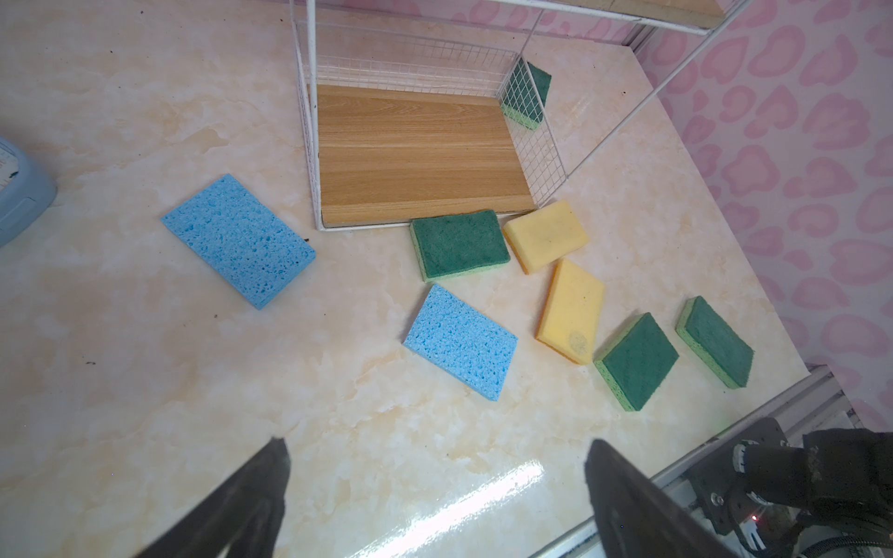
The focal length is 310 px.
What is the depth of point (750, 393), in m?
0.476
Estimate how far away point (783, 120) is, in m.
0.555
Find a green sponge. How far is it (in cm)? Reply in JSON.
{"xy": [705, 332], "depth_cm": 46.2}
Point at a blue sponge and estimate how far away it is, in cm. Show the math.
Position in the image: (224, 223)
Edges: (194, 196), (289, 282)
Apparent size = sqrt((289 - 194)^2 + (282 - 196)^2) = 128 px
Actual size: about 12.3 cm
Depth = focal length * actual size / apparent size = 310 * 12.3 / 128 = 29.8 cm
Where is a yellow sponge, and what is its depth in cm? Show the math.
Position in the image: (569, 322)
Edges: (562, 353), (586, 271)
Apparent size = sqrt((586 - 562)^2 + (353 - 271)^2) = 85 px
Actual size: about 11.6 cm
Depth = focal length * actual size / apparent size = 310 * 11.6 / 85 = 42.3 cm
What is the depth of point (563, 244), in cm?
43.3
